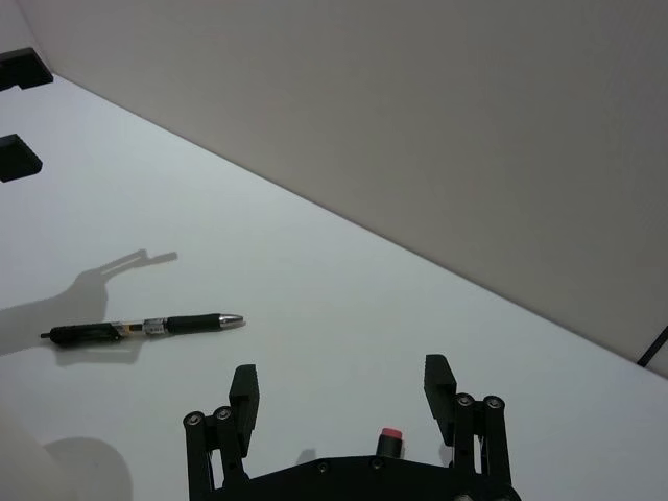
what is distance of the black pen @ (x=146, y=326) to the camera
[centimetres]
29.5 cm, roughly.
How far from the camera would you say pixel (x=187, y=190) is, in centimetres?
About 45.0 cm.
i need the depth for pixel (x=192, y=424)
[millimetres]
About 143 mm.
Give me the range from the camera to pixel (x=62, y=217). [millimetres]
Looks like 427 mm.
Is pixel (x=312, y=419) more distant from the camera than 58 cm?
No
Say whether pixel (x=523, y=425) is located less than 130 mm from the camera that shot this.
No
